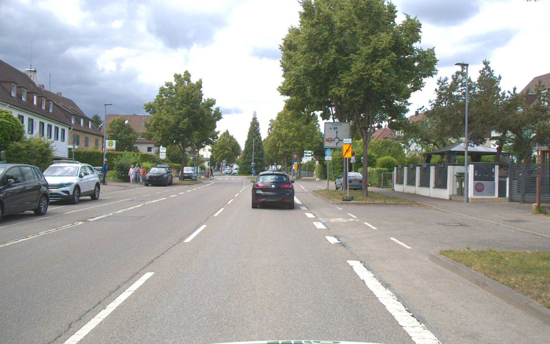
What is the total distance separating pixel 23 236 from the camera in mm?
9916

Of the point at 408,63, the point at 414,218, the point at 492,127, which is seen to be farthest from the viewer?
the point at 408,63

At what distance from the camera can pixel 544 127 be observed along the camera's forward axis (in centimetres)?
1898

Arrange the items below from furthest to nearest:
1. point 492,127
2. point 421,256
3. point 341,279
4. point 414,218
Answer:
point 492,127, point 414,218, point 421,256, point 341,279

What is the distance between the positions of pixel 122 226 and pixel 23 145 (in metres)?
15.2

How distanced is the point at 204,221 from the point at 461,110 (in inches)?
565

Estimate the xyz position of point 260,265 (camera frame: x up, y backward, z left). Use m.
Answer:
(-1.46, -7.36, 0.30)

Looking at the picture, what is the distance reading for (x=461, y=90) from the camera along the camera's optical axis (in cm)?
2263

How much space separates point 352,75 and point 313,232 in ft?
40.7

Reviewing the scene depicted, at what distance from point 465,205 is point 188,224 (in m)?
12.2

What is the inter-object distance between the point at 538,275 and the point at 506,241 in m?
4.56

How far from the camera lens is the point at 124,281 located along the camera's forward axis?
6.30 m

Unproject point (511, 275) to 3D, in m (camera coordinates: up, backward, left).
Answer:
(-1.36, -6.23, -3.13)

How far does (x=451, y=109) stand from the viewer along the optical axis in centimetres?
2233

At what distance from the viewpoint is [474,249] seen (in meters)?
8.44

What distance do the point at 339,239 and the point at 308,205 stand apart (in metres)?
9.97

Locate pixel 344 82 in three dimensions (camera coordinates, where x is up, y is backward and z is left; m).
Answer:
(3.90, -21.74, -3.04)

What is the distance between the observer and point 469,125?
21.5m

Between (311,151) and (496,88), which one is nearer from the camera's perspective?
(496,88)

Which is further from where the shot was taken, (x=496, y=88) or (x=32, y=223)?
(x=496, y=88)

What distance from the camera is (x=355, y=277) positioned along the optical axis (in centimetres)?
663

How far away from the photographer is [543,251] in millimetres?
8286

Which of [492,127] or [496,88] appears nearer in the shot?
[492,127]
